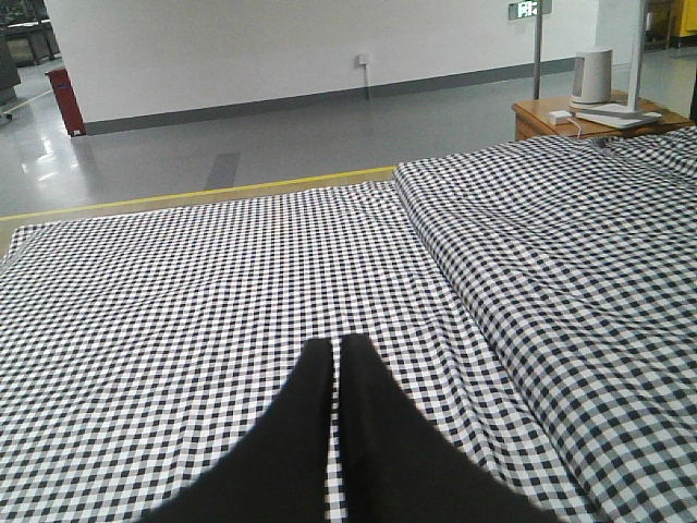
which is deeper the spot at pixel column 117, row 179 or the spot at pixel column 187, row 385 the spot at pixel column 117, row 179
Of the spot at pixel column 523, row 255 and the spot at pixel column 285, row 161, which has the smaller depth? the spot at pixel column 523, row 255
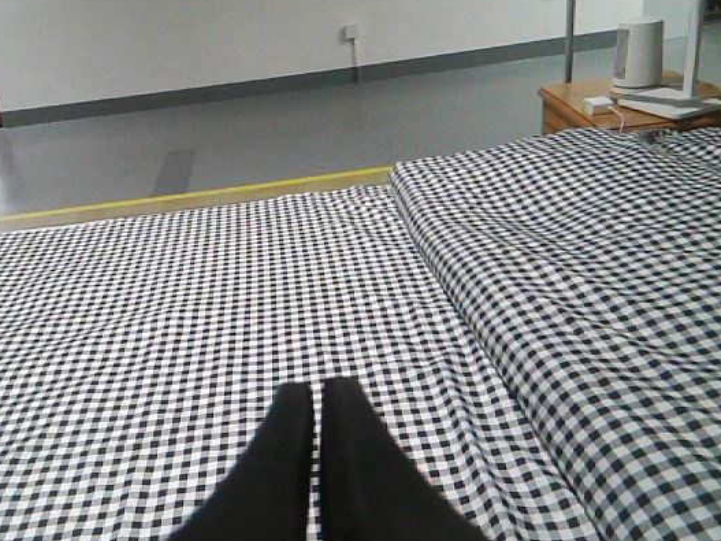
which is deeper the spot at pixel column 3, row 437 or the spot at pixel column 330, row 226 the spot at pixel column 330, row 226
Of the spot at pixel column 80, row 280 and the spot at pixel column 92, row 163, which has the smaller depth? the spot at pixel column 80, row 280
